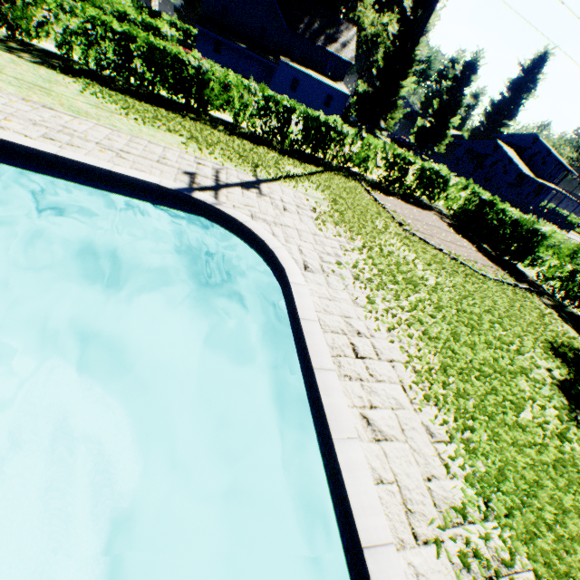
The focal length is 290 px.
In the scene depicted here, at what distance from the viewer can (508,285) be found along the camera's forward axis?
934 centimetres

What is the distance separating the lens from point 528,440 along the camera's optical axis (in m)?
3.99

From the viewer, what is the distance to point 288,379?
4.25 m

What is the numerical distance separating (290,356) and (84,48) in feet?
44.8

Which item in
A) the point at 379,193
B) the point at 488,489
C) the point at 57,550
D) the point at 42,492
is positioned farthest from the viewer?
the point at 379,193

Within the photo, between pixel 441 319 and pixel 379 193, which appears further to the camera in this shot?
pixel 379 193

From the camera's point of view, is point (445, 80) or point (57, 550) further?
point (445, 80)

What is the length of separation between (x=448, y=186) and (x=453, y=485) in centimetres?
1594

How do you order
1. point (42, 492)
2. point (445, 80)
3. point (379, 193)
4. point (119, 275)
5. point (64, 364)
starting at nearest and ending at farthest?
1. point (42, 492)
2. point (64, 364)
3. point (119, 275)
4. point (379, 193)
5. point (445, 80)

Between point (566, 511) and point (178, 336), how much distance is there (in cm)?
688

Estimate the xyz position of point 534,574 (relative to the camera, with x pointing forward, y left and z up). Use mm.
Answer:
(2645, -2227, -2591)

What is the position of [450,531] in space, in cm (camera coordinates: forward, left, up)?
(266, -147, -221)

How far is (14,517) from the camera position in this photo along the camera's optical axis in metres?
3.60

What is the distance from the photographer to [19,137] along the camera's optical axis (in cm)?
504

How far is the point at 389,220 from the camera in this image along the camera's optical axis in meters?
10.0

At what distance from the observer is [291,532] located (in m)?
3.39

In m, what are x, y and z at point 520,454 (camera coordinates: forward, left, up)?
(3.59, -2.86, -2.04)

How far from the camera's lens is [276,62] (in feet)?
119

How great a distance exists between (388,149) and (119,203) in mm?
12130

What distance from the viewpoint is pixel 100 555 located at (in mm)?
3605

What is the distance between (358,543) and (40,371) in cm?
567

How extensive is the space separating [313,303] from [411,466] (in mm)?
2451

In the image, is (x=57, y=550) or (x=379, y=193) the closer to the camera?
(x=57, y=550)
